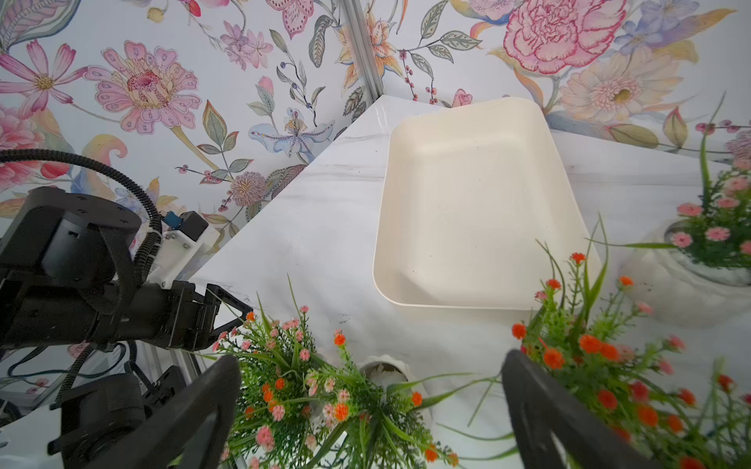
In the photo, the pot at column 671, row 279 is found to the right of the gripper.
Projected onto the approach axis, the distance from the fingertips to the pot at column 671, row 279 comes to 15.2 centimetres.
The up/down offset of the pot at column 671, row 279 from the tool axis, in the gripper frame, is 7.5 centimetres down.
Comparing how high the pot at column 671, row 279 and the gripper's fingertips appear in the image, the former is higher.
